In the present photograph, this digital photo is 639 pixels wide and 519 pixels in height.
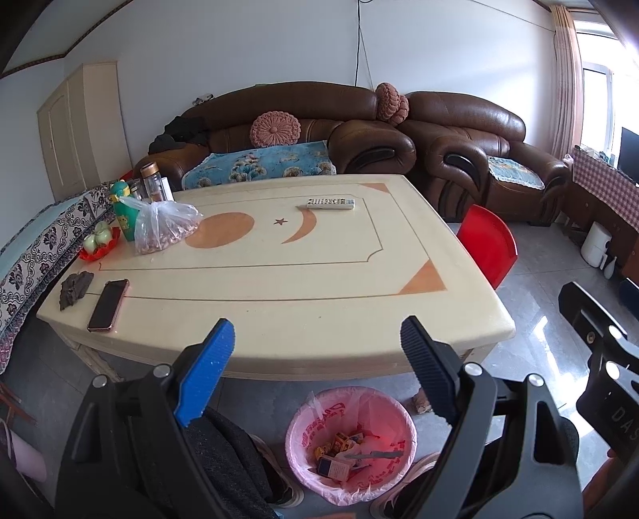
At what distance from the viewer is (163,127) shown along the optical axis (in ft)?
6.12

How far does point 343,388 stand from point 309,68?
2226mm

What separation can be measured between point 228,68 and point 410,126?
1643 mm

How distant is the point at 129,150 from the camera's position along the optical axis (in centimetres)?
197.3

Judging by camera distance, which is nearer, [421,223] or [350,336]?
[350,336]

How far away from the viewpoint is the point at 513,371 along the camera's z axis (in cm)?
65.3

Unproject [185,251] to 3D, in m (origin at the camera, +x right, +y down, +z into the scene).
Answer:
(-0.353, -0.015, 0.576)

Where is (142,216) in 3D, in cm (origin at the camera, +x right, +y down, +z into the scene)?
(-50.0, -11.6, 55.5)

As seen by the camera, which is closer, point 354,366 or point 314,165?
point 354,366

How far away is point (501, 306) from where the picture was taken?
375 millimetres

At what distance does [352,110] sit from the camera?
64.17 inches

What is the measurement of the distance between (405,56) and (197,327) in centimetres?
241.2

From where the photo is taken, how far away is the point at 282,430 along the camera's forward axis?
615mm

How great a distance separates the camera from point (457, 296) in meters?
0.41

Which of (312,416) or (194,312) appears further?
(312,416)

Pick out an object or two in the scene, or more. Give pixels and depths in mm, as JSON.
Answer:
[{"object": "small carton", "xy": [335, 466], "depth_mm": 458}, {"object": "pink-lined trash bin", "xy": [352, 443], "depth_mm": 500}]

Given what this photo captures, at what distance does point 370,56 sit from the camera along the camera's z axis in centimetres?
155.8

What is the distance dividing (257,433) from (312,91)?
6.830 ft
